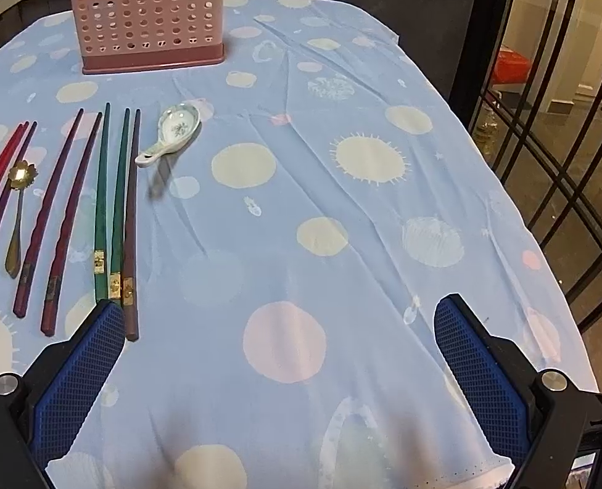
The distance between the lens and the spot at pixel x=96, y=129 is 31 centimeters.
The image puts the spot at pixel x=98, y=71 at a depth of 38 centimeters.
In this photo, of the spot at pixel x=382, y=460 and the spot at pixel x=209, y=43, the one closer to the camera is the spot at pixel x=382, y=460.
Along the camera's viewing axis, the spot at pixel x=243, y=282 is 23 centimeters out.
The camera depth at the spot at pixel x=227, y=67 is 40 centimeters.
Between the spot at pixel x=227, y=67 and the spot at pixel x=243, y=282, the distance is 29 centimeters.
